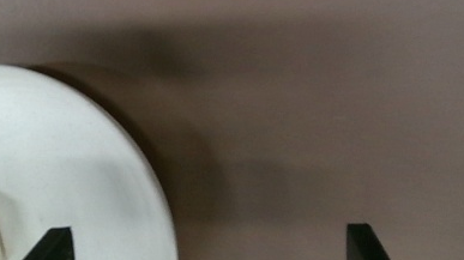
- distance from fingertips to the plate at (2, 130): 163 mm.
